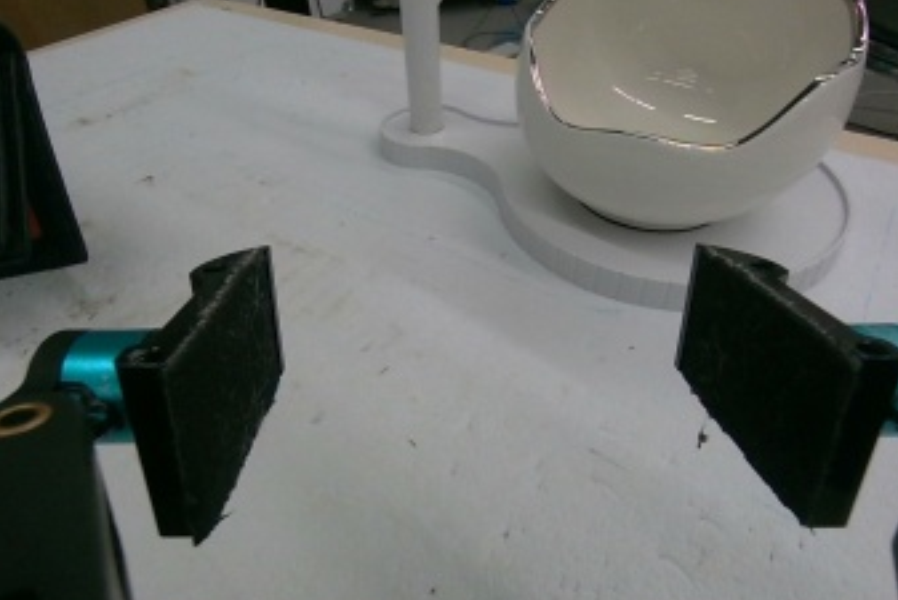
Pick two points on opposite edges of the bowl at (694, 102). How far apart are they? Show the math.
Real size ~ 12.4 cm
Edge pixels: (518, 112), (848, 112)
Size in pixels = 848 - 518 = 330 px
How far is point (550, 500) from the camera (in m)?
0.187
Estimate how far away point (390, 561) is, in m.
0.175
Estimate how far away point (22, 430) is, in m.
0.065
